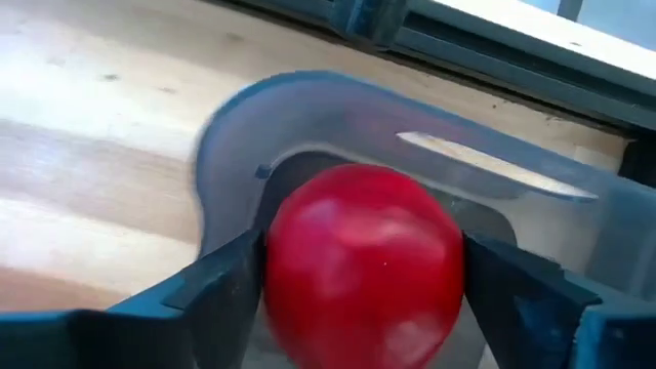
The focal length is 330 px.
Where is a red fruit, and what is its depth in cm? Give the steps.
Location: (363, 285)
Edges: (267, 266), (462, 266)
Apparent size = 462 − 267 = 195 px
Actual size ≈ 5.6 cm
Distance from the camera = focal length × actual size / apparent size = 330 × 5.6 / 195 = 9.5 cm
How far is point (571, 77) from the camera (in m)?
0.137
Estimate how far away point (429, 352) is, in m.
0.091
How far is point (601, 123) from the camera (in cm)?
15.5
